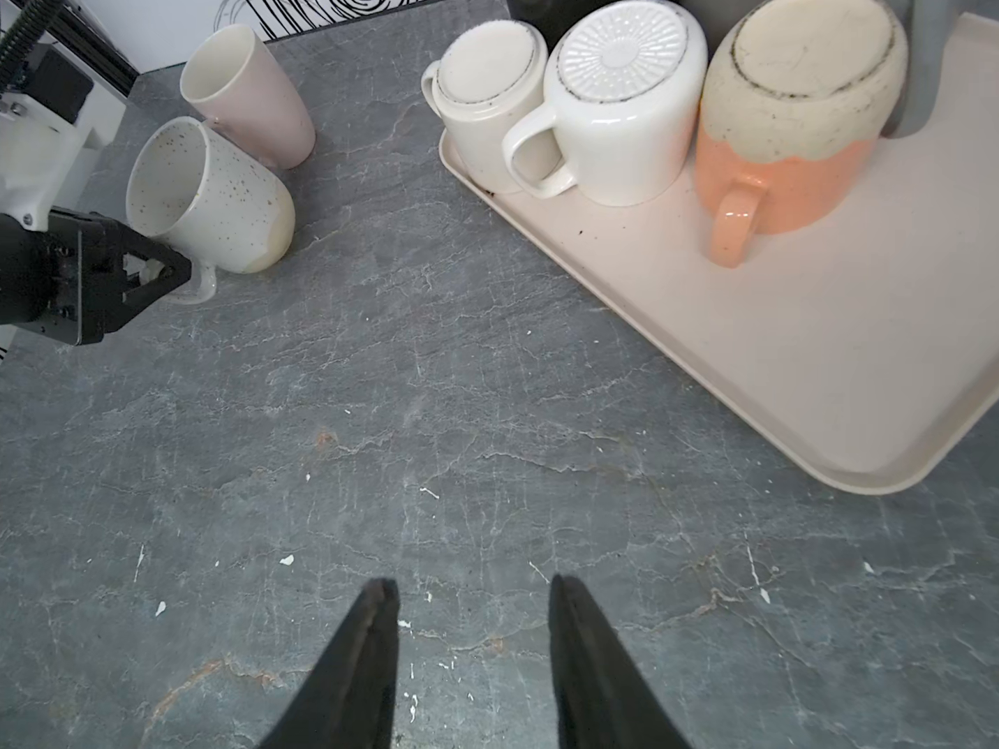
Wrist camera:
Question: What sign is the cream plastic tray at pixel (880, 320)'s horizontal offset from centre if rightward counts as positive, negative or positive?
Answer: Positive.

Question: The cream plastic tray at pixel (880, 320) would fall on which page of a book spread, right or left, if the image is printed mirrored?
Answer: Left.

